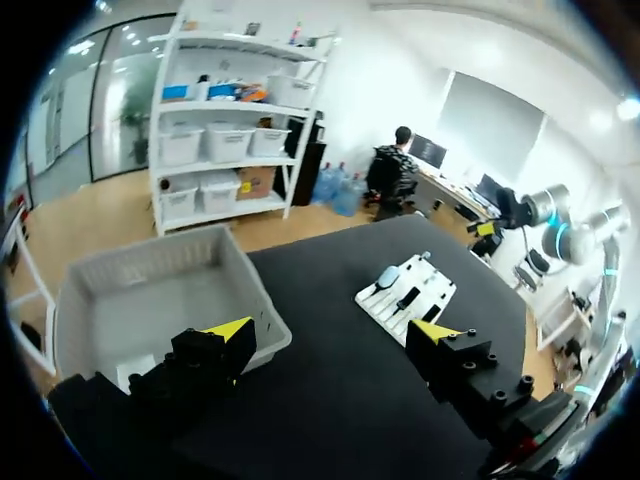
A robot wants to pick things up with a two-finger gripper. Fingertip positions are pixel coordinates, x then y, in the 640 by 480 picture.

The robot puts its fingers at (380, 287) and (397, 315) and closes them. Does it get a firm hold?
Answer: No

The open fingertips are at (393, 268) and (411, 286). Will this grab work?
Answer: No

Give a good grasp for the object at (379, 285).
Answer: [[378, 273], [393, 287]]

